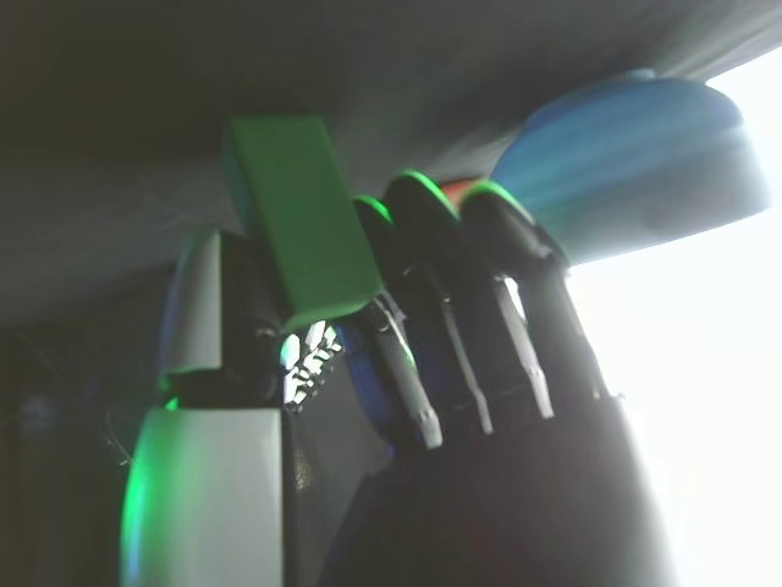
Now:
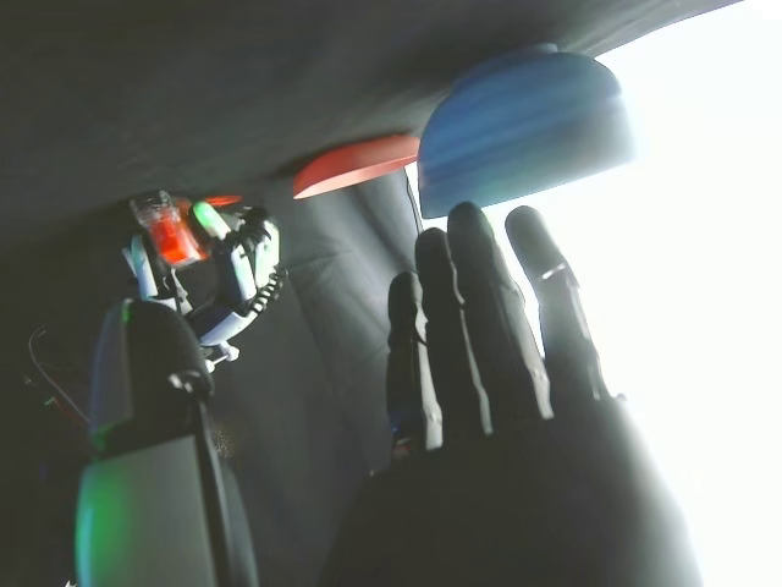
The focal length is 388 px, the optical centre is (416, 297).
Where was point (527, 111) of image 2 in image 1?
[621, 150]
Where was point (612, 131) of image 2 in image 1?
[742, 170]
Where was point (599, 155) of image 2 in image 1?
[724, 202]
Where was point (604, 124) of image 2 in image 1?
[729, 161]
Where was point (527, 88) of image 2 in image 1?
[621, 122]
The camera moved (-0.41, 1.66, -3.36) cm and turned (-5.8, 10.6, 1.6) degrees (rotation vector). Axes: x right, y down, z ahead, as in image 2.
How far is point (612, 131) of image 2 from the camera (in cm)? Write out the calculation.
Match in image 1: (742, 170)
Lens distortion: too large to triangulate
Depth by eye ≈ 18.2 cm
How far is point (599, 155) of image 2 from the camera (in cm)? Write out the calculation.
Match in image 1: (724, 202)
Lens distortion: too large to triangulate
Depth by eye ≈ 18.1 cm
